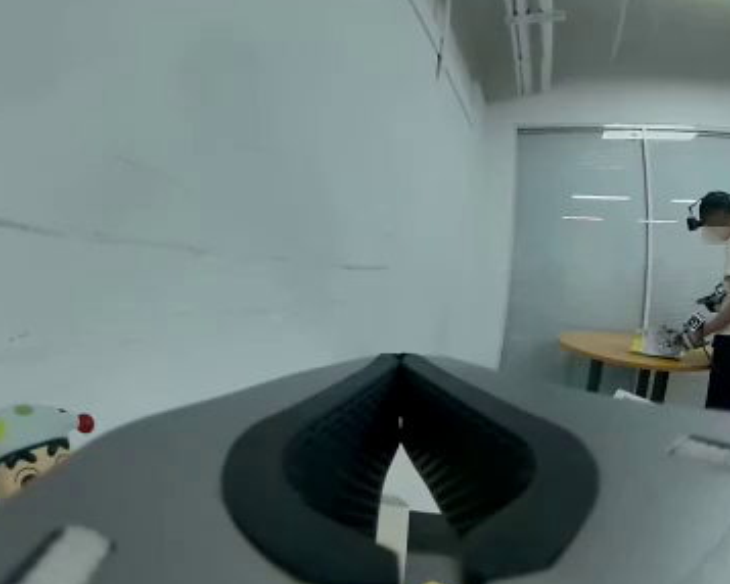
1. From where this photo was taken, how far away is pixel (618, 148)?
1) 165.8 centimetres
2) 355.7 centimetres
1
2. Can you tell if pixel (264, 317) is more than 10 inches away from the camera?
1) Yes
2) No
1
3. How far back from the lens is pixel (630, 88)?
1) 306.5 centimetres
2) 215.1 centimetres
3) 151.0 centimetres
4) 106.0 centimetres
3
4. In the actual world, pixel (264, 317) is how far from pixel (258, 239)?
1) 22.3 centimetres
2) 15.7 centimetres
2
